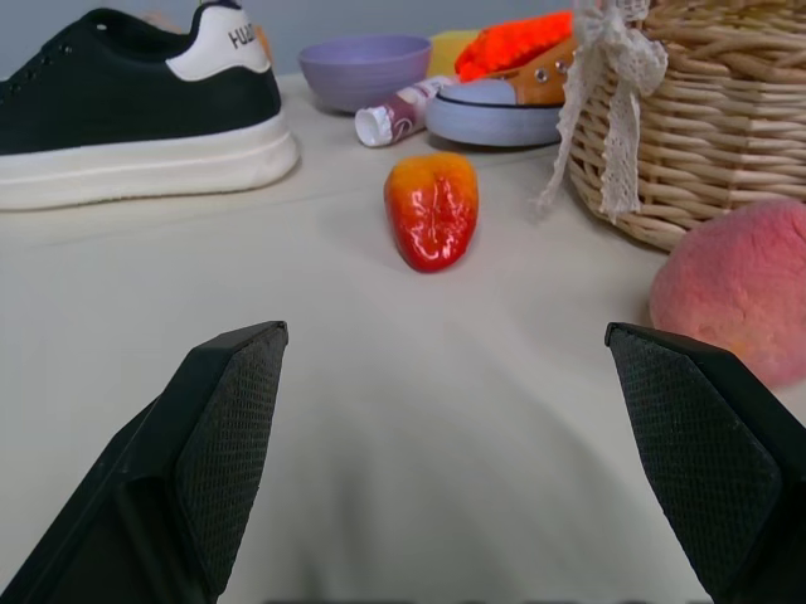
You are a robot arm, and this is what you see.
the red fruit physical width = 2 inches
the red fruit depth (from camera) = 10 inches
